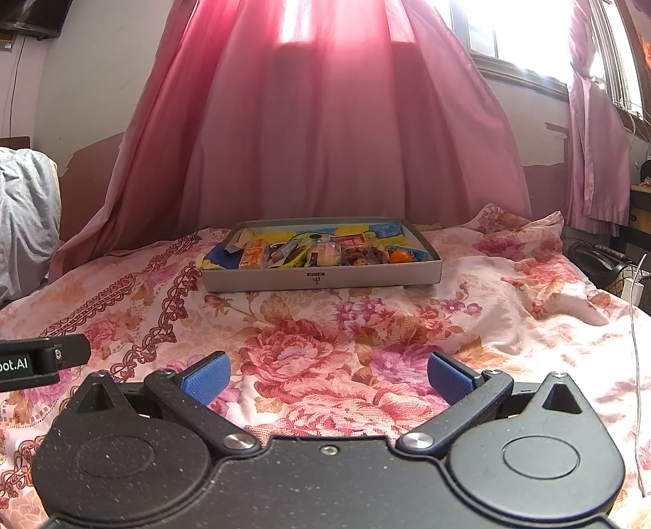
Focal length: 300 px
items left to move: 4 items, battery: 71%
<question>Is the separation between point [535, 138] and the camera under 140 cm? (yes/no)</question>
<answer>yes</answer>
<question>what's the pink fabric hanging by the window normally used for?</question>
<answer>blocking light and giving privacy</answer>
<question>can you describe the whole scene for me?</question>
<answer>a black gripper with blue pads faces a bed covered in a pink floral sheet. a shallow box of colorful packaged items sits on the bed, with a big pink curtain behind it. bright light comes in through the windows at the upper right.</answer>
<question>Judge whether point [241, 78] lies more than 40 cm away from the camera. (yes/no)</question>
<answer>yes</answer>
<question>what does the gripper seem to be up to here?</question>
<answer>probably picking items from or placing them in the box</answer>
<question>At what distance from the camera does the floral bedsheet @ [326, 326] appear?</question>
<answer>40.2 cm</answer>
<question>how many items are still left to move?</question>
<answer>4 items</answer>
